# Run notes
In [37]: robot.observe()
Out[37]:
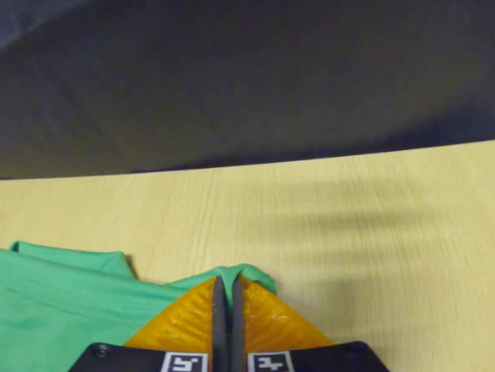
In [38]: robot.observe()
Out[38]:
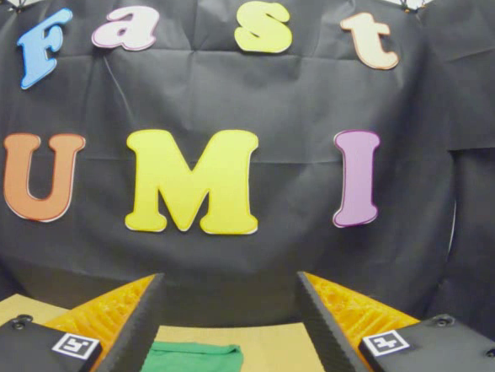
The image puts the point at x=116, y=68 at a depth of 649 mm.
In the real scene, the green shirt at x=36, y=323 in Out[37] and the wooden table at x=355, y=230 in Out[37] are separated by 253 mm, point to point.
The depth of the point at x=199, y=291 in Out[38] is 668 mm.
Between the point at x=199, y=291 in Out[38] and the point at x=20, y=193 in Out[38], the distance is 612 mm.
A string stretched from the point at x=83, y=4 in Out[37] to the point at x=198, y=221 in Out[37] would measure 198 mm.
